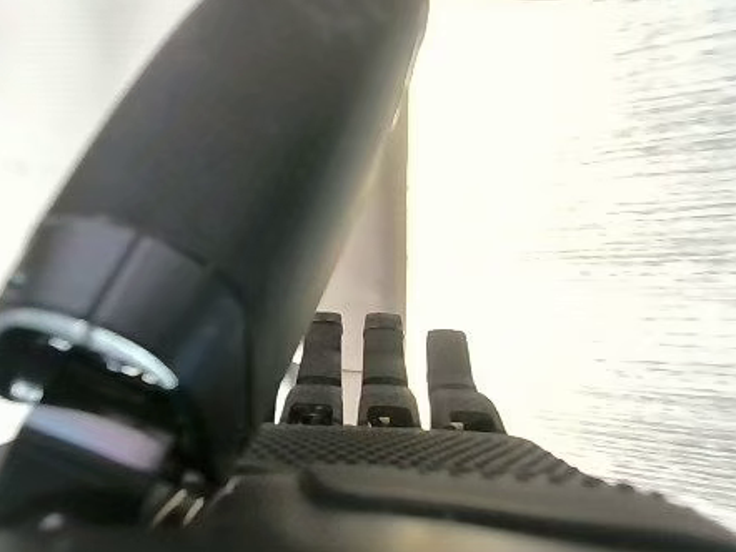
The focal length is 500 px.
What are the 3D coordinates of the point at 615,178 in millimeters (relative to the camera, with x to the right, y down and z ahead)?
(237, -94, 540)

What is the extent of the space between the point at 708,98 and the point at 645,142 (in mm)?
55

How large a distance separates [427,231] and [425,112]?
0.137 meters

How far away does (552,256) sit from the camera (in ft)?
1.915

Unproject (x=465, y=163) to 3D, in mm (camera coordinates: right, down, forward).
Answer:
(106, -126, 599)

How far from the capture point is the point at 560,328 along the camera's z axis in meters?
0.598

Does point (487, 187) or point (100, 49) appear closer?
point (100, 49)

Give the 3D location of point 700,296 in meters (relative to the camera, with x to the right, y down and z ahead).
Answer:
(0.314, 0.021, 0.535)

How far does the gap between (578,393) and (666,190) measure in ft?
0.758

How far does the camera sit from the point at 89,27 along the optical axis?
30.4cm

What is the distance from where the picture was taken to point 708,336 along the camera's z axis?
21.28 inches

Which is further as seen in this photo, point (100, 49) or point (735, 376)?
point (735, 376)

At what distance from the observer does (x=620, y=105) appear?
20.65 inches

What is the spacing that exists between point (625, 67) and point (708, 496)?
0.447 meters

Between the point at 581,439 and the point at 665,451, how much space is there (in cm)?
7.8

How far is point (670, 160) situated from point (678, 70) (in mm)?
77

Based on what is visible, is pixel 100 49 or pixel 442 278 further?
pixel 442 278

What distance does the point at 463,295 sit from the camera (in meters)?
0.632

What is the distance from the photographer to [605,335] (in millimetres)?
579

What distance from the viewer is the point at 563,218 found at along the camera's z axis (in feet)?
1.867

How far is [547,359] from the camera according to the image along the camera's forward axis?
612 millimetres
